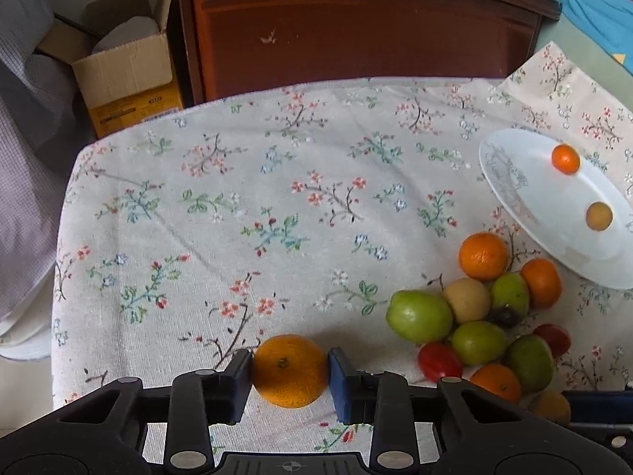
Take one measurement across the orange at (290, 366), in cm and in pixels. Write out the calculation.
Real span: about 3.1 cm
Edge pixels: (290, 334), (290, 408)
Span in pixels = 408 - 334 = 74 px
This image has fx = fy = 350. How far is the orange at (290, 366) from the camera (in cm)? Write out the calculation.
Depth = focal length * real span / span in pixels = 350 * 3.1 / 74 = 14.7 cm
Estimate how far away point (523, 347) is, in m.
0.156
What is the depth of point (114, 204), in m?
0.242
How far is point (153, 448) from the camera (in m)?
0.144
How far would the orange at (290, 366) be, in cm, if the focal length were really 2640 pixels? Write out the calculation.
Depth = focal length * real span / span in pixels = 2640 * 3.1 / 74 = 110.6 cm
